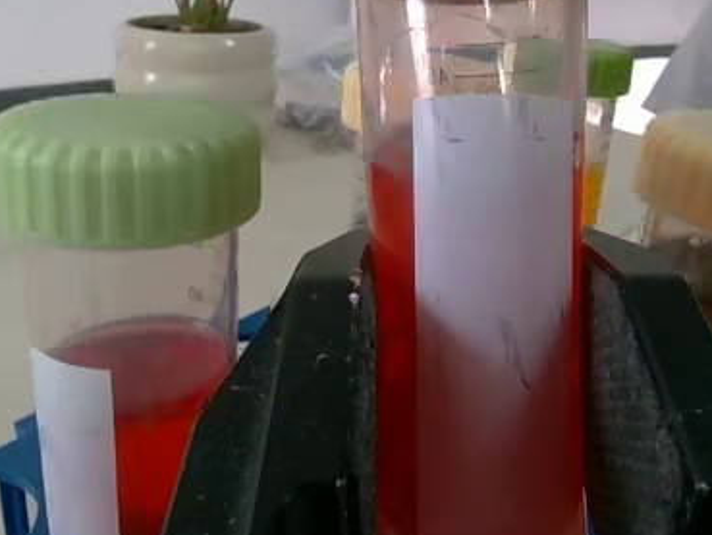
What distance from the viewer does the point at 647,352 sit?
6.8 centimetres

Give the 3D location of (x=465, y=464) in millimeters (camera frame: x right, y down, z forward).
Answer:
(12, 21, 84)

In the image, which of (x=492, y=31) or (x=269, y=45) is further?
(x=269, y=45)

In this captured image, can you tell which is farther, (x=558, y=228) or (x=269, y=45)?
(x=269, y=45)

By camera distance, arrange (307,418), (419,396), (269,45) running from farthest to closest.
(269,45), (419,396), (307,418)

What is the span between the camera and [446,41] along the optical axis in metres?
0.079

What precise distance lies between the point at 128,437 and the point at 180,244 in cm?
3.0

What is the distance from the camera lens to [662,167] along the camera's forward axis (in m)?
0.102

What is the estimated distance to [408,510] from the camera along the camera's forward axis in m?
0.089

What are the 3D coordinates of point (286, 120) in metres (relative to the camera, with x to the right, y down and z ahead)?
(-0.049, -0.106, 0.544)

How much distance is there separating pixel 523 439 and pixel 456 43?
0.141ft

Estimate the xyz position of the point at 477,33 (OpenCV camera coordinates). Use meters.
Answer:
(0.013, -0.025, 0.078)

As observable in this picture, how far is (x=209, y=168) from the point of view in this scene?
0.304ft

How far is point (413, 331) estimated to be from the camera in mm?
86

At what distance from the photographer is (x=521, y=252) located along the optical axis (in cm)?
8.1

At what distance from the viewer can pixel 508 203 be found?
80mm

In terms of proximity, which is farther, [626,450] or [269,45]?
[269,45]

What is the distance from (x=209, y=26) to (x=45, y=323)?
393mm

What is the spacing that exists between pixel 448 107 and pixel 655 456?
0.130 feet

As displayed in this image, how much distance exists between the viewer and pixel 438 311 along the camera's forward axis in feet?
0.272

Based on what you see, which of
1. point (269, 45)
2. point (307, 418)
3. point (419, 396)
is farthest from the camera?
point (269, 45)

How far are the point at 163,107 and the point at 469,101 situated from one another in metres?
0.045

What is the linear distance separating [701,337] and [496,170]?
2.6 centimetres
